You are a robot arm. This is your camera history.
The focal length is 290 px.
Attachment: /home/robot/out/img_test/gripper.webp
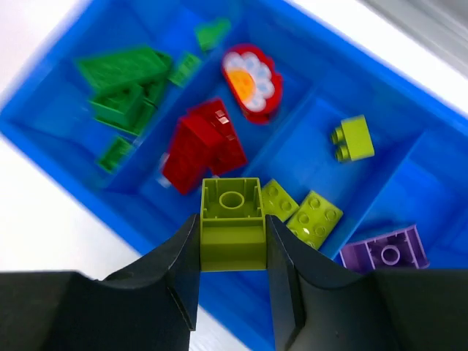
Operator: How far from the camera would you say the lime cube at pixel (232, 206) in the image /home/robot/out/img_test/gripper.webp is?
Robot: Around 0.156 m.
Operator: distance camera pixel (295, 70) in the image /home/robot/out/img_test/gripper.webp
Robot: The camera is 0.249 m from pixel (295, 70) in the image /home/robot/out/img_test/gripper.webp.
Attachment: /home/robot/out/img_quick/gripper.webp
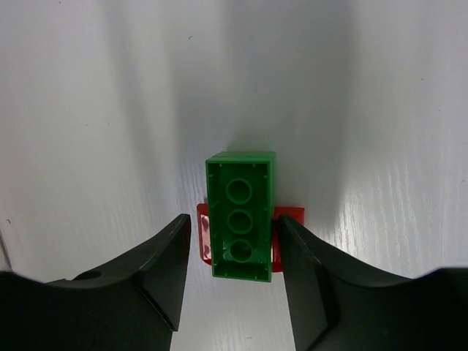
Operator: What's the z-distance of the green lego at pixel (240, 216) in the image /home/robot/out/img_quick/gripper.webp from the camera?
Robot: The depth is 0.145 m.
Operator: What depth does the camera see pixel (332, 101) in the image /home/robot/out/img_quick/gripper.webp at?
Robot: 0.148 m.
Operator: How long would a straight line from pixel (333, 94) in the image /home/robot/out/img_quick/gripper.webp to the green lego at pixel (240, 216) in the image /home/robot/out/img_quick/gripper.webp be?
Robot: Approximately 0.078 m.
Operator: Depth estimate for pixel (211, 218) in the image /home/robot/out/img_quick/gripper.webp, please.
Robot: Approximately 0.145 m.
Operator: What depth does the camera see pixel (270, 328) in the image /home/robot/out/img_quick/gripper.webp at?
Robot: Close to 0.190 m.
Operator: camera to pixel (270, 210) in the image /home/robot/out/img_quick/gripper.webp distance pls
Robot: Depth: 0.140 m.
